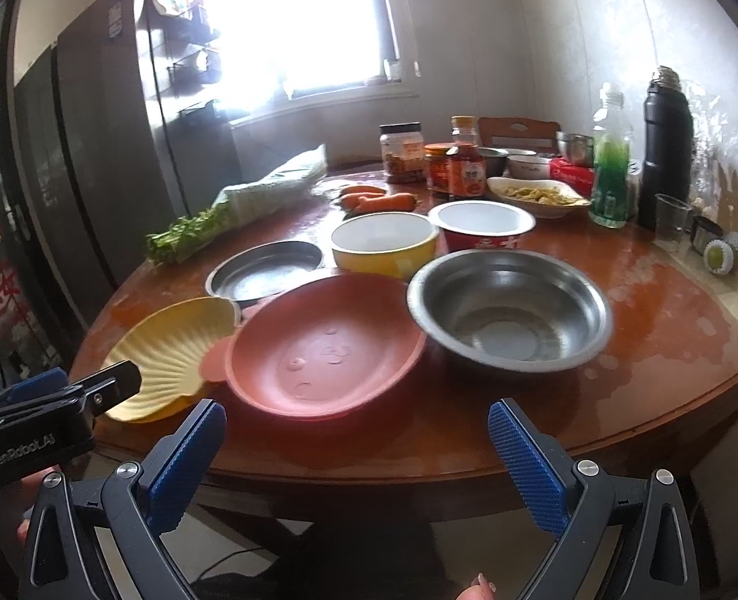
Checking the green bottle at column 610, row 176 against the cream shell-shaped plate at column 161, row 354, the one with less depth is the cream shell-shaped plate.
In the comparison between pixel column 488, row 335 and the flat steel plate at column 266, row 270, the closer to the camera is pixel column 488, row 335.
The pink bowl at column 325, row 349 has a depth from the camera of 0.233 m.
